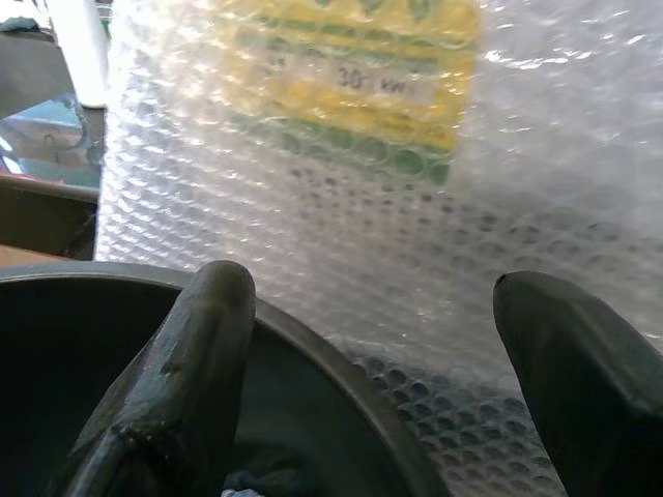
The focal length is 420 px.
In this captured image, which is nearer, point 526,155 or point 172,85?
point 526,155

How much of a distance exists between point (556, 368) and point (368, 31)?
0.10m

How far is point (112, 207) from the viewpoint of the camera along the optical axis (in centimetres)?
18.9

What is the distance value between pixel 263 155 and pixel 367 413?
9.3 cm

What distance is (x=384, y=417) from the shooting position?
4.97 inches

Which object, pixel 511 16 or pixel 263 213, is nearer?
pixel 511 16

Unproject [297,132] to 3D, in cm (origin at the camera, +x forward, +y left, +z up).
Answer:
(14.1, 1.3, 3.8)

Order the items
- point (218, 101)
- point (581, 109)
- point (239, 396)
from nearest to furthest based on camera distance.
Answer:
point (239, 396), point (581, 109), point (218, 101)

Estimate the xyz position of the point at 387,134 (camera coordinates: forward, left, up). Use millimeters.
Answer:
(131, -16, 35)

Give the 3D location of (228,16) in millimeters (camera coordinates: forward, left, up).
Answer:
(128, 33, 70)

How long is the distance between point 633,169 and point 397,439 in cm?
9.8

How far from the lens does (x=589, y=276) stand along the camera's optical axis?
0.13 metres

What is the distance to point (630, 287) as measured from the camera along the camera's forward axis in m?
0.13

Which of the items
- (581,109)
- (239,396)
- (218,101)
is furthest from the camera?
(218,101)

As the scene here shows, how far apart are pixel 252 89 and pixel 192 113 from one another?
0.091 ft

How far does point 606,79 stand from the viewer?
101 millimetres

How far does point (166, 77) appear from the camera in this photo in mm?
148

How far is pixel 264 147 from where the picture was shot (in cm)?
14.8

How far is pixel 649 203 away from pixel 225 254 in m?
0.15

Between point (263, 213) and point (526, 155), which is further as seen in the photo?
point (263, 213)

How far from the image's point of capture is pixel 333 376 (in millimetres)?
133

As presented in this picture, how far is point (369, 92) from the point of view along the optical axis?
126 millimetres

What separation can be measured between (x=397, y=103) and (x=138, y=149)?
0.351 ft
